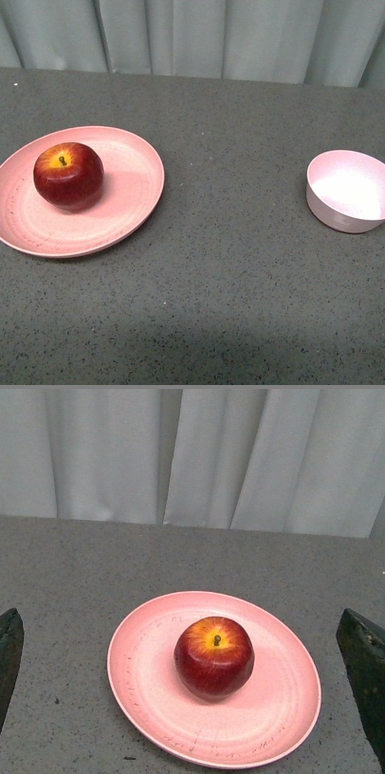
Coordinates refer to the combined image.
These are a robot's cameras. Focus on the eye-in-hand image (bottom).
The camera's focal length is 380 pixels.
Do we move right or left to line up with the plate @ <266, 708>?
Right for the plate @ <266, 708>.

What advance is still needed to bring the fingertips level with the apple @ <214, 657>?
That'd be 183 mm.

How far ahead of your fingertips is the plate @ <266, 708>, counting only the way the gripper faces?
Close to 180 mm.

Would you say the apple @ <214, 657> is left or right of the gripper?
The answer is right.

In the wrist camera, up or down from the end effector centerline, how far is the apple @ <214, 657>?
I'd say 201 mm down.

